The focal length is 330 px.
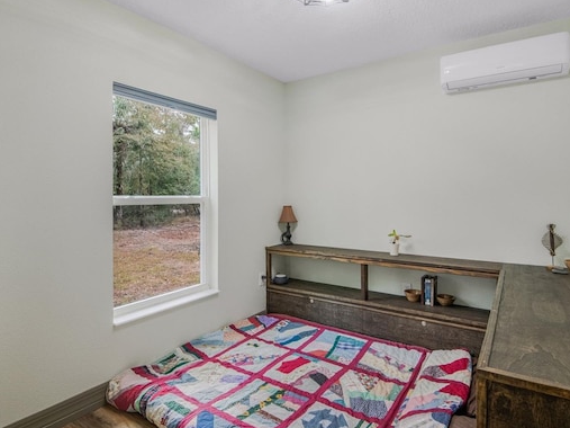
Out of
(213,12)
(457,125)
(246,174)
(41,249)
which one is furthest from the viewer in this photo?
(246,174)

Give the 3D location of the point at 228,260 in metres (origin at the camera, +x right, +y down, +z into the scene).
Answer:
(-0.49, 0.41, 2.92)

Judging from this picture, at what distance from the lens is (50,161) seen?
1.85 m

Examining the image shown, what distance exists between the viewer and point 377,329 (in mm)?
2677

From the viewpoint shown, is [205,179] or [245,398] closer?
[245,398]

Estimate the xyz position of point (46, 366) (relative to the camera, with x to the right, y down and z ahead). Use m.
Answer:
(-1.29, 0.83, 1.85)

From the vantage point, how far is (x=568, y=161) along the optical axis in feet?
7.14

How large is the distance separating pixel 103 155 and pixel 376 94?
225 cm

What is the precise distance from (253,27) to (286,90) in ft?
3.96

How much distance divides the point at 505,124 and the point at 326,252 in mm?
1723

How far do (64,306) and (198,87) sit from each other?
1776 mm

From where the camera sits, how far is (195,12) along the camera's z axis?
2163 millimetres

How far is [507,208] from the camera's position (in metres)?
2.38

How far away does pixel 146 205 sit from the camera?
2.41 metres

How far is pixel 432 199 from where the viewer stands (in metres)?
2.69

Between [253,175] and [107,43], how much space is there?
1519 millimetres

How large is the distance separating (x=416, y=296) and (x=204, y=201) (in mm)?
1934

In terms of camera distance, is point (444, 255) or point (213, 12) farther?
point (444, 255)

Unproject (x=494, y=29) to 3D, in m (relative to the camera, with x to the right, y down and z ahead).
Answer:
(1.53, -1.35, 2.32)

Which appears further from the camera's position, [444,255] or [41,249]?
[444,255]

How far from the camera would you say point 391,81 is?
2840mm

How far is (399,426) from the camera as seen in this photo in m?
1.58

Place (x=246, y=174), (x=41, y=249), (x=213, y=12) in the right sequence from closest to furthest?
(x=41, y=249) < (x=213, y=12) < (x=246, y=174)
